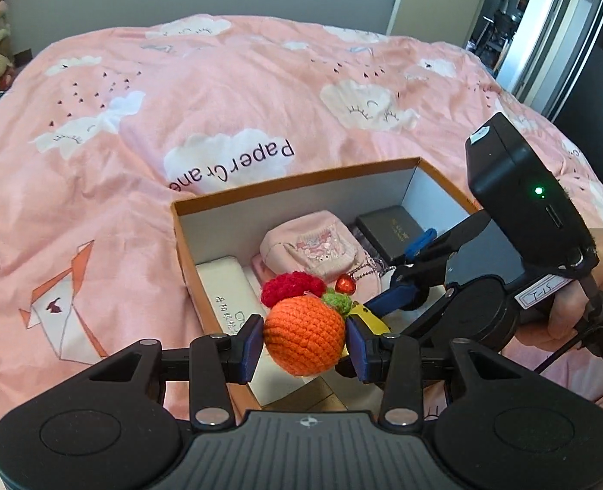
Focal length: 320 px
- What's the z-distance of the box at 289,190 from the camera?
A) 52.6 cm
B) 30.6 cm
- B)
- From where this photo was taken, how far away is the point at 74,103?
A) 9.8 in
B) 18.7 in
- B)
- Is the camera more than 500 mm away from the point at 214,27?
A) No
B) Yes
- B)
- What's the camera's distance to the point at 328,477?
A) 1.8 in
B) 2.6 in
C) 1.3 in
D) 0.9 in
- A)
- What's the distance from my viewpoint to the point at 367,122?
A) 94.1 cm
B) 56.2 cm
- B)
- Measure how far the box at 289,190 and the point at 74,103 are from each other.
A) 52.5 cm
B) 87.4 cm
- A)
